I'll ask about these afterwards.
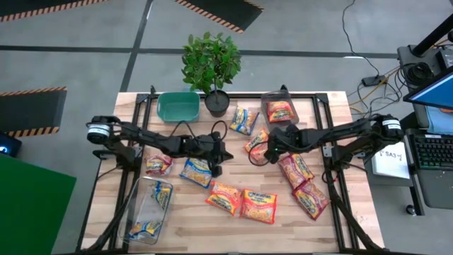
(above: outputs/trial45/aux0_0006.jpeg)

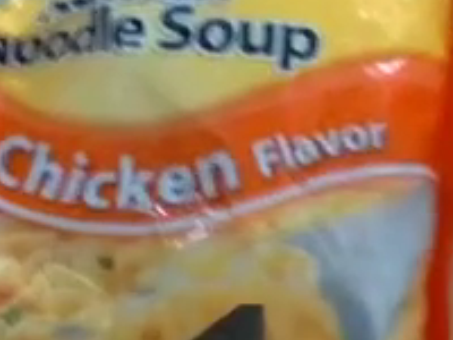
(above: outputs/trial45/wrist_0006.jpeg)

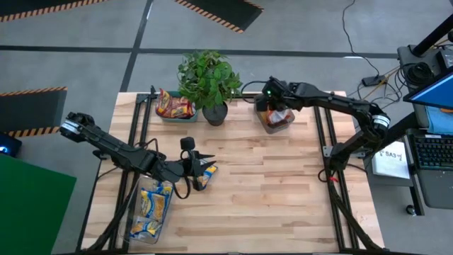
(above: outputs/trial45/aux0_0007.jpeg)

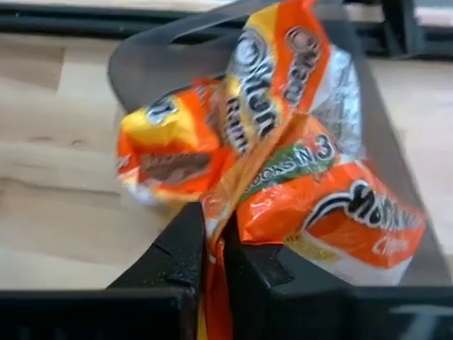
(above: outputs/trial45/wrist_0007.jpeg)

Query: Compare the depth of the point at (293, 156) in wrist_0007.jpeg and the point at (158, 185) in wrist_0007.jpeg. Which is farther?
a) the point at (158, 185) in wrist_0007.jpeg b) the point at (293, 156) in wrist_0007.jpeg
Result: a
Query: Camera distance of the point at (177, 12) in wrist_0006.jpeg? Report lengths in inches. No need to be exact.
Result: 5 inches
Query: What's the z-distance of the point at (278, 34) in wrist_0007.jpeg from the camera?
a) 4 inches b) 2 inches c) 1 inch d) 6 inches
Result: d
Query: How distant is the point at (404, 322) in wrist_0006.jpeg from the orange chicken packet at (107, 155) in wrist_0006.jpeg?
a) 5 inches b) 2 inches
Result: b
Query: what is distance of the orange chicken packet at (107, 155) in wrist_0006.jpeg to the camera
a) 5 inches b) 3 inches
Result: a
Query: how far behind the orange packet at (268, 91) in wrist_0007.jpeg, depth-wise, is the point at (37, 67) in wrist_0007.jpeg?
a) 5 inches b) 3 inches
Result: a
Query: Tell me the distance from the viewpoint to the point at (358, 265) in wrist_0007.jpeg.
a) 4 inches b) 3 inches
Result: a
